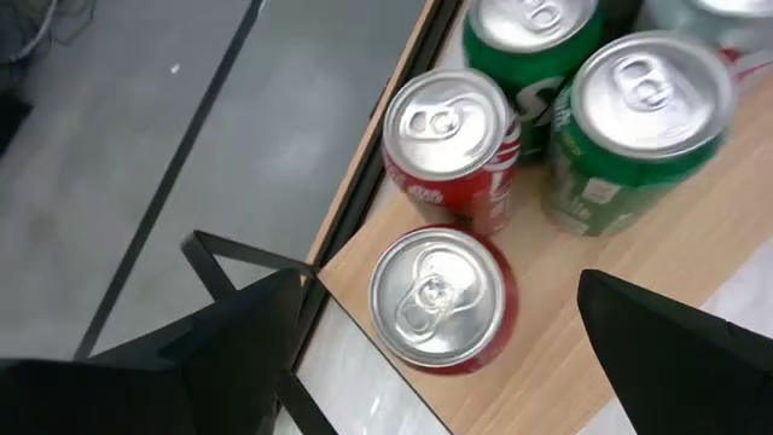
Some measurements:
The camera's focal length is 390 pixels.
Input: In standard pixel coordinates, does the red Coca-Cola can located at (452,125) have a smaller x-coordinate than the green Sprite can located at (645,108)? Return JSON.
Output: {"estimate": "yes"}
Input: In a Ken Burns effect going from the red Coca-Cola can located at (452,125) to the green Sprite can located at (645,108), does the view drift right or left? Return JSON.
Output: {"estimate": "right"}
